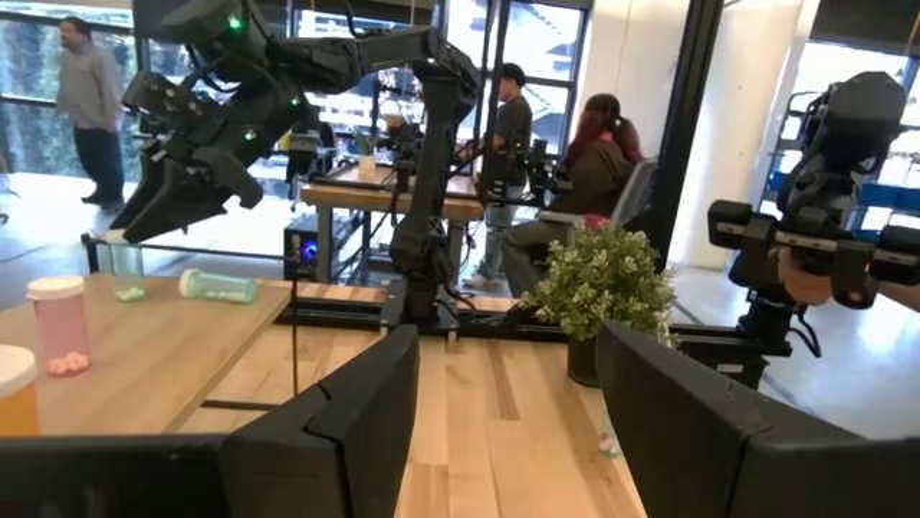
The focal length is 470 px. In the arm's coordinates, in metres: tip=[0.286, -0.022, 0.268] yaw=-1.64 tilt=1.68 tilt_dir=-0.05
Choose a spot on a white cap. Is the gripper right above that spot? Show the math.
White cap: pixel (17, 359)
Where the gripper would land: below the picture
Error right in the picture ≈ -0.198 m
Error up in the picture ≈ 0.081 m
Picture right, in the arm's axes = (cos(yaw), sin(yaw)) = (cos(-1.64), sin(-1.64)) = (-0.069, -0.998)
Picture up, in the arm's axes = (-sin(yaw), cos(yaw)) = (0.998, -0.069)
Move = error right * picture right + error up * picture up = -0.198 * (-0.069, -0.998) + 0.081 * (0.998, -0.069) = (0.095, 0.192) m
Target = tip + move = (0.286, -0.022) + (0.095, 0.192) = (0.381, 0.170) m
Distance to move = sqrt(0.095^2 + 0.192^2) = 0.214 m
Lined up (within 0.02 m)? 0.214 >= 0.02, so no
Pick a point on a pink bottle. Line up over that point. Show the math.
Pink bottle: pixel (55, 292)
Where the gripper would land: below the picture
Error right in the picture ≈ -0.259 m
Error up in the picture ≈ 0.170 m
Picture right, in the arm's axes = (cos(yaw), sin(yaw)) = (cos(-1.64), sin(-1.64)) = (-0.069, -0.998)
Picture up, in the arm's axes = (-sin(yaw), cos(yaw)) = (0.998, -0.069)
Move = error right * picture right + error up * picture up = -0.259 * (-0.069, -0.998) + 0.170 * (0.998, -0.069) = (0.188, 0.247) m
Target = tip + move = (0.286, -0.022) + (0.188, 0.247) = (0.474, 0.225) m
Distance to move = sqrt(0.188^2 + 0.247^2) = 0.310 m
Lined up already (within 0.02 m)? 0.310 >= 0.02, so no
